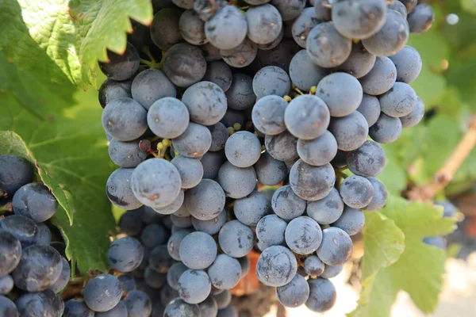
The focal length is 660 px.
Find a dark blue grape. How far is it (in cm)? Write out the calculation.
Pixel: (37, 268)
Endpoints: (17, 287), (57, 251)
Apparent size = sqrt((57 - 17)**2 + (287 - 251)**2) = 54 px
Physical size ~ 1.6 cm
Distance = focal length * physical size / apparent size = 660 * 1.6 / 54 = 19.6 cm
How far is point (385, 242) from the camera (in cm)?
24.2
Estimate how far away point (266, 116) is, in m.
0.192
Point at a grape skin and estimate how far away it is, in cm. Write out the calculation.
Pixel: (155, 182)
Endpoints: (132, 176), (179, 190)
Apparent size = sqrt((179 - 132)**2 + (190 - 176)**2) = 49 px
Physical size ~ 1.4 cm
Distance = focal length * physical size / apparent size = 660 * 1.4 / 49 = 18.9 cm
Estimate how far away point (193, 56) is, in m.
0.198
